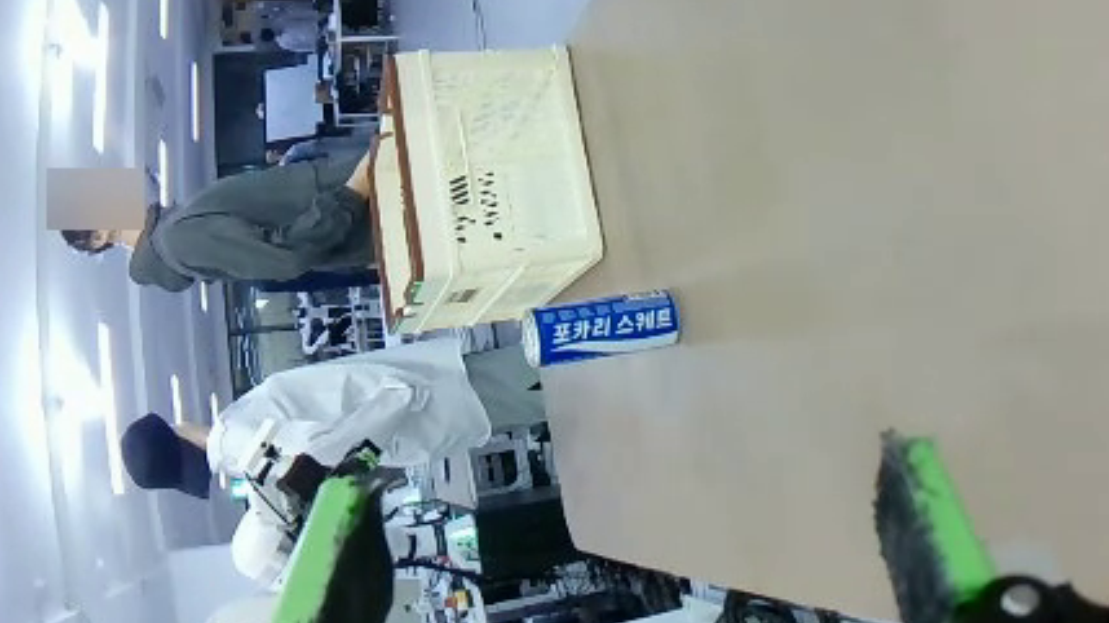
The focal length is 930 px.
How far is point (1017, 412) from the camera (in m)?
0.433
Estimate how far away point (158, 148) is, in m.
4.658
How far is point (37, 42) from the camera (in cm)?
400.1
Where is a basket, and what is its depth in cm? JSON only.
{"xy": [492, 184], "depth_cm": 96.0}
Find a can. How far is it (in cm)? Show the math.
Location: (606, 332)
Endpoints: (525, 339), (679, 317)
Size in the image = sqrt((679 - 525)**2 + (339 - 317)**2) = 156 px
Actual size ~ 13.7 cm
Distance = focal length * actual size / size in the image = 930 * 13.7 / 156 = 81.7 cm
